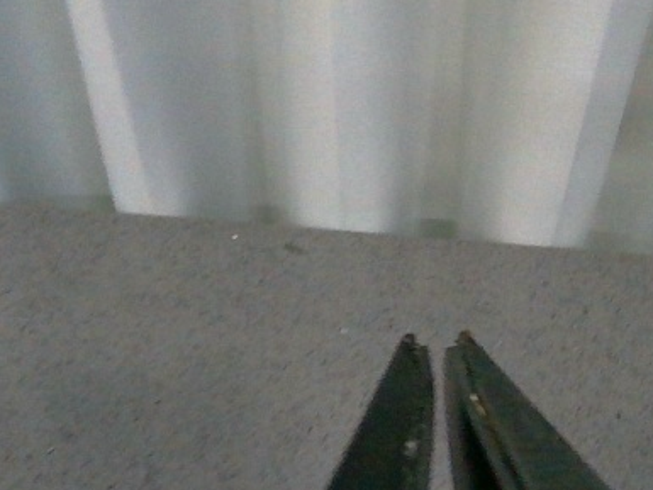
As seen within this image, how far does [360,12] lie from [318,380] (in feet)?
0.707

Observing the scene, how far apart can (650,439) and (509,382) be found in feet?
1.039

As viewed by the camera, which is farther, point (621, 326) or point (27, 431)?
point (621, 326)

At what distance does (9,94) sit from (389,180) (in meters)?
0.280

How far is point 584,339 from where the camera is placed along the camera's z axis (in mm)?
412

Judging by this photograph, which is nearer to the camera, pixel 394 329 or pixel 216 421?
pixel 216 421

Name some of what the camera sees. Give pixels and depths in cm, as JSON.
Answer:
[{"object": "pale curtain", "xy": [331, 0], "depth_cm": 38.7}]

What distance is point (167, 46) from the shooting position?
437 mm

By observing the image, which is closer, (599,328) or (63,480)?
(63,480)

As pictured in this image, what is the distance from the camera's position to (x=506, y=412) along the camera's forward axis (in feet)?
0.264

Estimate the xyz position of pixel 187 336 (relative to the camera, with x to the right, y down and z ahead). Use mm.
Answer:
(-83, 55, 414)

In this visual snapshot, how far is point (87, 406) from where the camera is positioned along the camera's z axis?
0.372m

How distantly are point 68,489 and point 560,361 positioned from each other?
0.273 metres

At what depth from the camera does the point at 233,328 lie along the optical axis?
42.0cm

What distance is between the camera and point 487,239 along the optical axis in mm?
501

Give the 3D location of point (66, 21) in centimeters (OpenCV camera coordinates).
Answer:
(-16.7, -14.5, 43.9)

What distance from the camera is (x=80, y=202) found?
54.6 centimetres

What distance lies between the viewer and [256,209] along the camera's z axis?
20.55 inches
